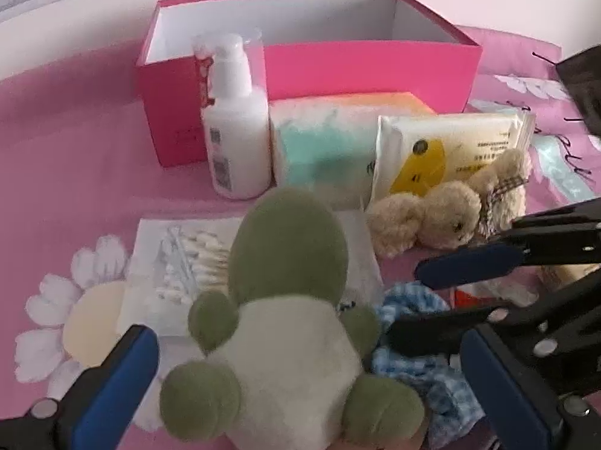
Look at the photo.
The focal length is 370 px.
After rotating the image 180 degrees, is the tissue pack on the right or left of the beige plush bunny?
right
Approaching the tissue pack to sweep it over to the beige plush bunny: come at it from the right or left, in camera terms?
left
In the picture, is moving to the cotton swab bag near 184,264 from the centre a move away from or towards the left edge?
towards
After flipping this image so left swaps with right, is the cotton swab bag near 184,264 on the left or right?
right
